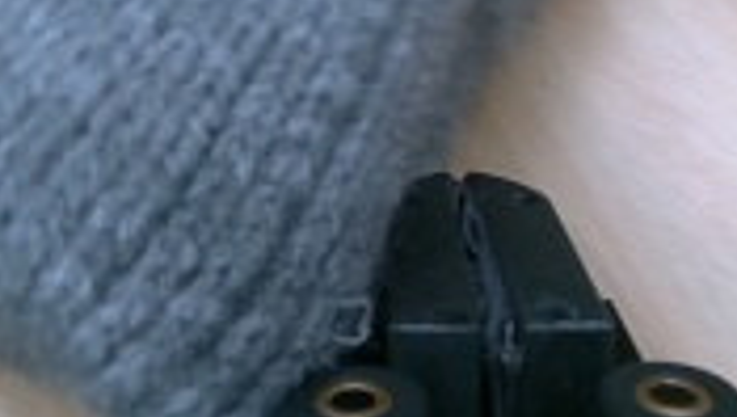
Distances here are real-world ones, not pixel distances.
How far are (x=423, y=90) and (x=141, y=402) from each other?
0.121ft

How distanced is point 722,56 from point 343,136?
0.07m

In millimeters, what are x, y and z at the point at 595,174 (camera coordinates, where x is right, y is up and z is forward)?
(31, 5, 125)

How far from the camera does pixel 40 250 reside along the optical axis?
0.246ft

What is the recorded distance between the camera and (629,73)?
13.0 centimetres

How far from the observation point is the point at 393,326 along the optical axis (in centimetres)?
7.5

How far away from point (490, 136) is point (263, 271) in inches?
2.38

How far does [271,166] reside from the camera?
0.254 ft

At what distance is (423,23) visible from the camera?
8.5cm

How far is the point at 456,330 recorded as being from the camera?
74mm

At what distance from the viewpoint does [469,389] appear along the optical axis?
7.4 cm

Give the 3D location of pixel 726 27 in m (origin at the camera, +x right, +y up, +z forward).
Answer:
(0.052, 0.026, 0.132)

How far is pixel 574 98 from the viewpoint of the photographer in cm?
13.0

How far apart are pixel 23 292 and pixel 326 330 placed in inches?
0.99

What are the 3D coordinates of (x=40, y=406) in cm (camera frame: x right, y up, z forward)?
(-4.3, -2.6, 12.2)

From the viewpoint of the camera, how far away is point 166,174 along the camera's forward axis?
7.6 centimetres
